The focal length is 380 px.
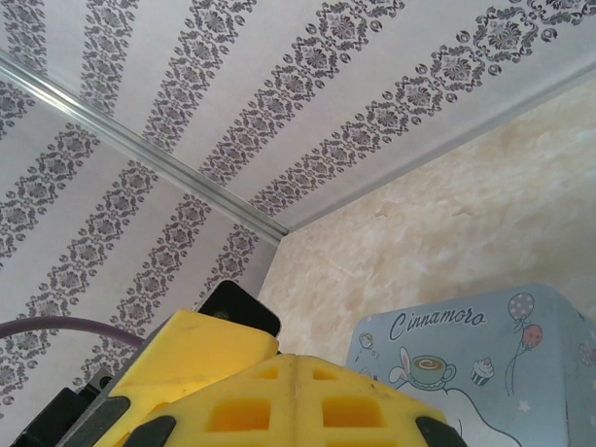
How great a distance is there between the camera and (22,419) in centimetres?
61.3

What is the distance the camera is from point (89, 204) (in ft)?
2.49

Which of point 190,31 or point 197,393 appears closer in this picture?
point 197,393

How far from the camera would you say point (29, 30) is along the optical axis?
2.146 ft

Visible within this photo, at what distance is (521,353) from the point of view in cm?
20.5

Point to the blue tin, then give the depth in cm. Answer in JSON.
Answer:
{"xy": [471, 372], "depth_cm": 22.4}

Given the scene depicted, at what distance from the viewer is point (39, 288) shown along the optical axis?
67.6cm

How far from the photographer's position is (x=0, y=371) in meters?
0.62

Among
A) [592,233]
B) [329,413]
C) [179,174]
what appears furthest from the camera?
[179,174]

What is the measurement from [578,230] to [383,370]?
0.617 feet

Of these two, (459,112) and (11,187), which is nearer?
(459,112)

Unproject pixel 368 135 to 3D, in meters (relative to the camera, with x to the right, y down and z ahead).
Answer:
(0.108, -0.136, 0.596)

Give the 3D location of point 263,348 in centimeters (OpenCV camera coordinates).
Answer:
(-0.9, 3.3, 10.0)

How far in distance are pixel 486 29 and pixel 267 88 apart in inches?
12.03

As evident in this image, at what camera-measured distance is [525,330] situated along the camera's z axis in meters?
0.21

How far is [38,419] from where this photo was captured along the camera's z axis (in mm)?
125

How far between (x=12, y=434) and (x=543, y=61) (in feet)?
2.98

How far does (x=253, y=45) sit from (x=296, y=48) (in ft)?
0.21
